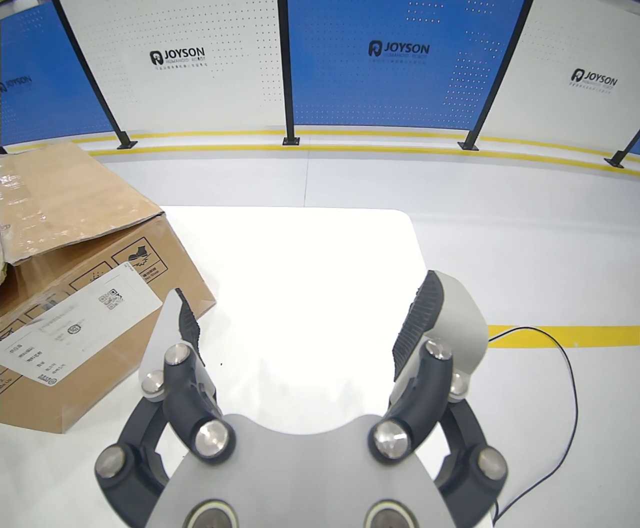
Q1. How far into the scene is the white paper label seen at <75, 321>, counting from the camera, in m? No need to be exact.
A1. 0.21 metres

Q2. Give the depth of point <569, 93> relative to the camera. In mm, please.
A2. 1626 millimetres

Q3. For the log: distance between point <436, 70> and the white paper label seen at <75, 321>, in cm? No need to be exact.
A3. 228 centimetres

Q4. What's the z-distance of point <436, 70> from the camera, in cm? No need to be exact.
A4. 162 centimetres

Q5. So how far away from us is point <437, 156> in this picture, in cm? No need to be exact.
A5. 186 centimetres

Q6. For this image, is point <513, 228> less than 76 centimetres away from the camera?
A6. No

